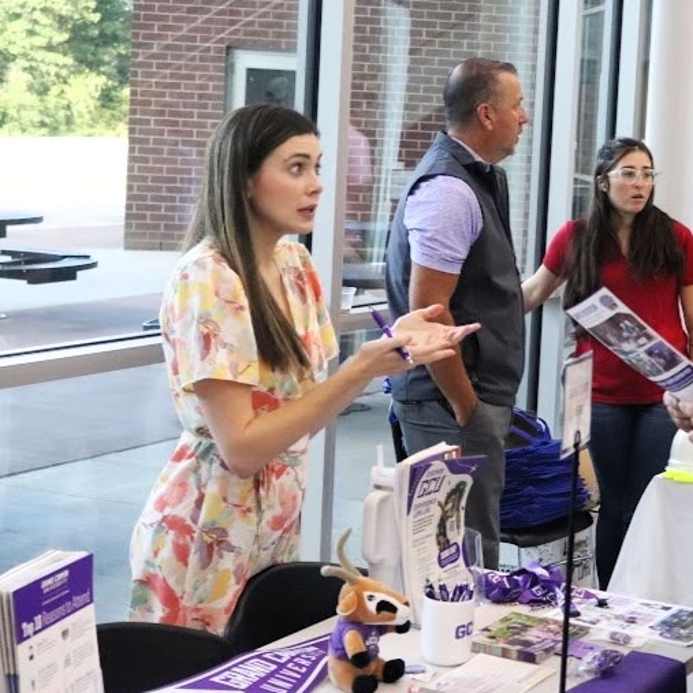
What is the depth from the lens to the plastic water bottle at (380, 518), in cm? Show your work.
Edges: (380, 445), (390, 588)
Physical span across the view ≈ 23.4 cm
Span in pixels = √((390 − 380)² + (588 − 445)²) = 143 px
Focal length ≈ 1400 px
Distance = focal length × physical span ÷ span in pixels = 1400 × 23.4 ÷ 143 = 229.1 cm
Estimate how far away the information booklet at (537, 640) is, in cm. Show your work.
Edges: (472, 650), (588, 628)
Physical span across the view ≈ 18.8 cm
Span in pixels = √((588 − 472)² + (650 − 628)²) = 118 px
Distance = focal length × physical span ÷ span in pixels = 1400 × 18.8 ÷ 118 = 223.1 cm
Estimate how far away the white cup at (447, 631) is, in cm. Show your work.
Edges: (446, 601), (446, 666)
Physical span across the view ≈ 9.8 cm
Span in pixels = 666 − 601 = 65 px
Distance = focal length × physical span ÷ span in pixels = 1400 × 9.8 ÷ 65 = 211.1 cm
